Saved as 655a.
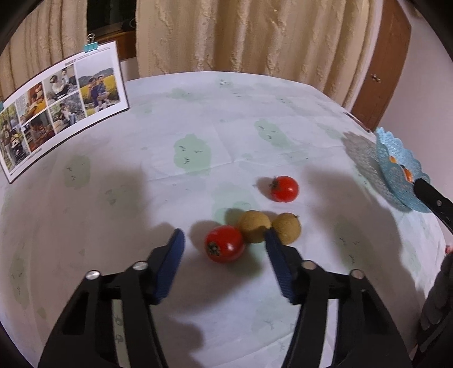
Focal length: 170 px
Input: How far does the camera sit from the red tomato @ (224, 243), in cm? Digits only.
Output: 11.1
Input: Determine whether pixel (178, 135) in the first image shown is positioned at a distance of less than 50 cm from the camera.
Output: Yes
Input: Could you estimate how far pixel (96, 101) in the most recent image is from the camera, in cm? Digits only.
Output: 21.3
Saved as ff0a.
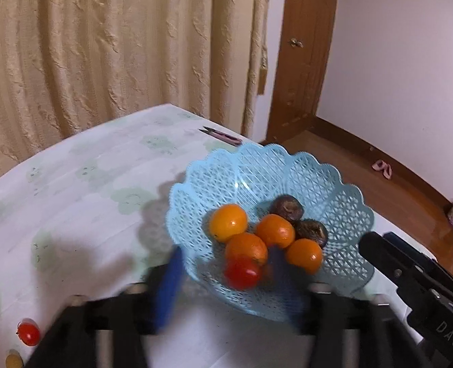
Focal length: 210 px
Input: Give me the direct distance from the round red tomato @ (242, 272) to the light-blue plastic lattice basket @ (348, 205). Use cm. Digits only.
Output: 15.6
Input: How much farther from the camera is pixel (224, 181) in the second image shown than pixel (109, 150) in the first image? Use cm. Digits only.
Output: 6.8
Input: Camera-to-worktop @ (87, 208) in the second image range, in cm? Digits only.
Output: 24.2
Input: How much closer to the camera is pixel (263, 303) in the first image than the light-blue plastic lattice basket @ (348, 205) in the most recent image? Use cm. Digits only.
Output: 11.3
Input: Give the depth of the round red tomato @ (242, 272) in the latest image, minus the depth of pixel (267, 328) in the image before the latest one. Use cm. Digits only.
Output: 6.1
